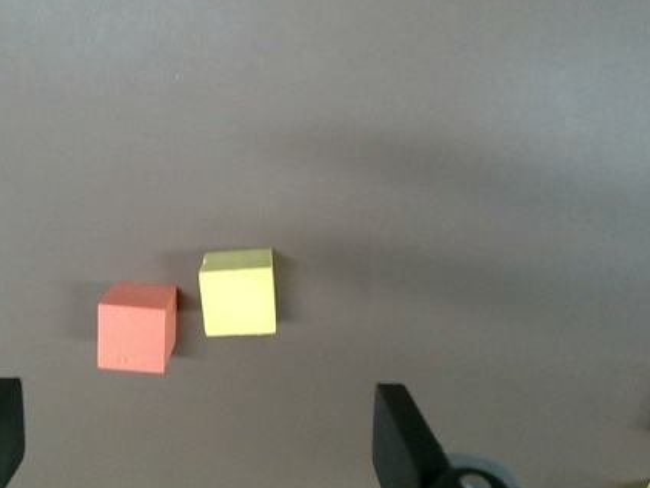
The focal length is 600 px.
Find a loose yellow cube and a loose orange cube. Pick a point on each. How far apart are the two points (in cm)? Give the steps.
Loose yellow cube: at (236, 291), depth ≈ 51.0 cm
Loose orange cube: at (136, 328), depth ≈ 51.9 cm
Offset across the image ≈ 9.3 cm
Depth offset = 51.9 − 51.0 = 0.9 cm
Distance = √(offset across the image² + depth offset²) = √(9.3² + 0.9²) = 9.3 cm
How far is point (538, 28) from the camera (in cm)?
51.2
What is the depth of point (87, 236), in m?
0.569
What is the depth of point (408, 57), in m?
0.523
